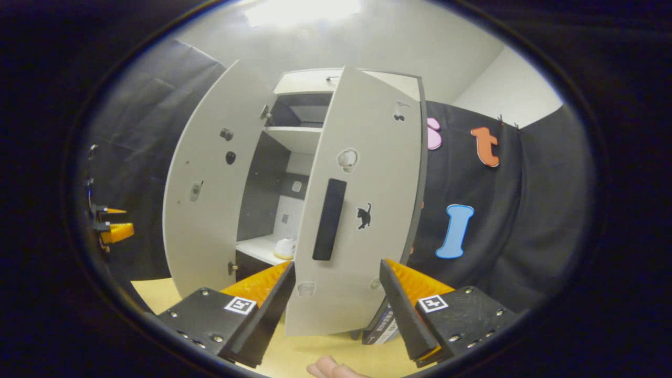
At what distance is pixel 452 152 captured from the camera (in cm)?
72.1

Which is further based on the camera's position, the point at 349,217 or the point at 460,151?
the point at 460,151

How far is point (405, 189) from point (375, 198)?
0.09 meters

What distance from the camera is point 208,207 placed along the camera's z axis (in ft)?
1.12

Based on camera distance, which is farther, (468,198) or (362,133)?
(468,198)

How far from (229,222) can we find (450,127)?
1.15 metres

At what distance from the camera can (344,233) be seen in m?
0.30

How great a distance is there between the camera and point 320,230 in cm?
27.5

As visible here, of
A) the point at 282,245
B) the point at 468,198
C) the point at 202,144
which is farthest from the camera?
the point at 468,198

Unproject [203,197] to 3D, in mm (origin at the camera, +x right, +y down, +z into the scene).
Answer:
(-332, 12, 323)

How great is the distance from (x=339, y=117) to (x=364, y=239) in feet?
0.89

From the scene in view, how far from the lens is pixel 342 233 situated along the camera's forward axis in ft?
0.97

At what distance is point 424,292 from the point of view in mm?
82

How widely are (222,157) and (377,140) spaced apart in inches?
15.28

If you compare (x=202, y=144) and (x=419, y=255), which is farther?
(x=419, y=255)

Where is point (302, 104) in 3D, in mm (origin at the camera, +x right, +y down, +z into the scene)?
(-136, -396, 571)

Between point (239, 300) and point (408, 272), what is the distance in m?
0.12

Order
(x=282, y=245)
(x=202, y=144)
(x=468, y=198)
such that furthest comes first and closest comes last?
(x=468, y=198)
(x=282, y=245)
(x=202, y=144)

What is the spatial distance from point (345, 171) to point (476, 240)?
85.7cm

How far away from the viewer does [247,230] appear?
551 millimetres

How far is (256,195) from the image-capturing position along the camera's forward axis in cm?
57.3

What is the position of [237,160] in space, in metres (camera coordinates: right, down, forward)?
(-0.291, -0.107, 0.418)

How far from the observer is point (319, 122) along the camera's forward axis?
722mm
